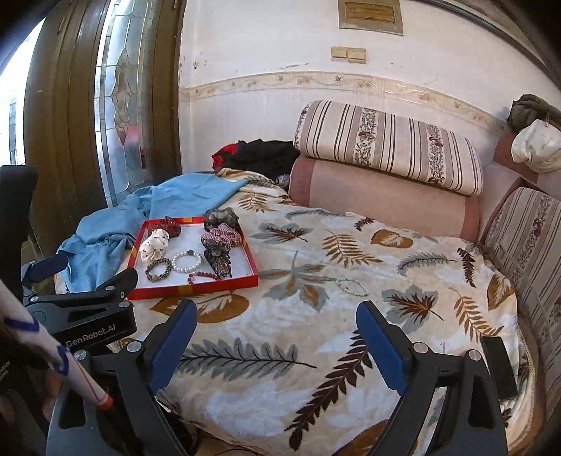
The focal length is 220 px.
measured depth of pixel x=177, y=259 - 17 inches.
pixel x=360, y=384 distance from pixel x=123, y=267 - 21 inches.
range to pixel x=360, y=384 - 9 inches.
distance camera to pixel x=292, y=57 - 32 inches.
